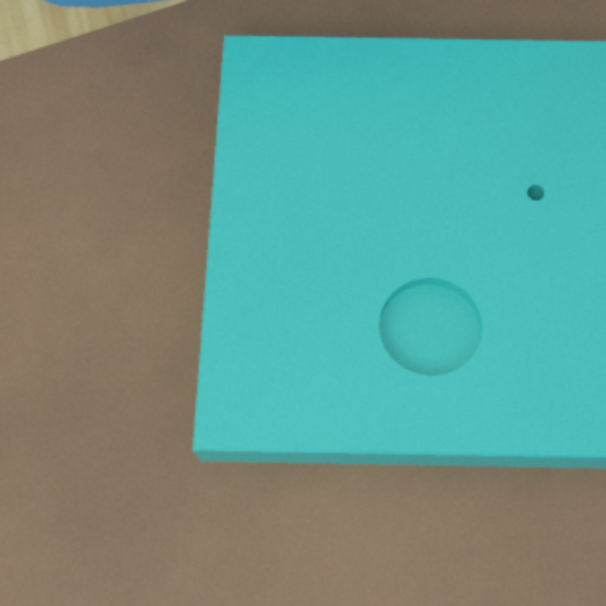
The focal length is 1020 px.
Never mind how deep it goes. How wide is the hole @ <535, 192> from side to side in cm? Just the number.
0.4
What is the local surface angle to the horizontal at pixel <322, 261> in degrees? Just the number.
0
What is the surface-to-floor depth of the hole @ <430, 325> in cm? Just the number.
0.5
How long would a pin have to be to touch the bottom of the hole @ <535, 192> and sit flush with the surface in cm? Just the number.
0.6
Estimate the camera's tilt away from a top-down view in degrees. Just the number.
21
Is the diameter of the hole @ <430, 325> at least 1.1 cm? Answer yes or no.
Yes
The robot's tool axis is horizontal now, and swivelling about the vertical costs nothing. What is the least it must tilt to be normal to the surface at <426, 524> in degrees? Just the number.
90
